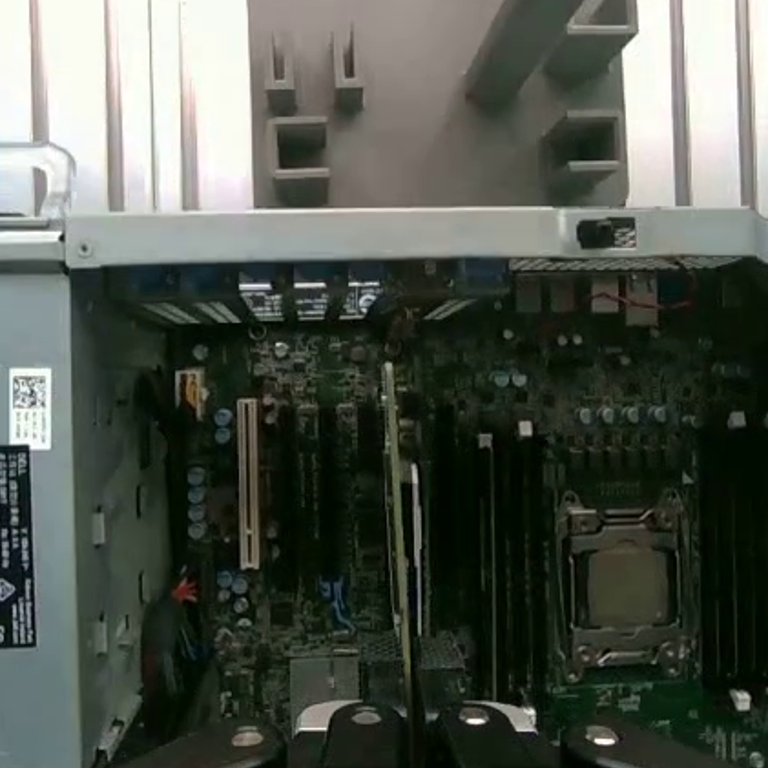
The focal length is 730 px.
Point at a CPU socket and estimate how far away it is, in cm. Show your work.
Pixel: (628, 562)
Endpoints: (623, 509), (630, 664)
Apparent span = sqrt((630 - 623)^2 + (664 - 509)^2) = 155 px
True span ≈ 8.3 cm
Depth = focal length * true span / apparent span = 730 * 8.3 / 155 = 39.1 cm
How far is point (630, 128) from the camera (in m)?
0.41
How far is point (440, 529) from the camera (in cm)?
38.0
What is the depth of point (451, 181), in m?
0.40
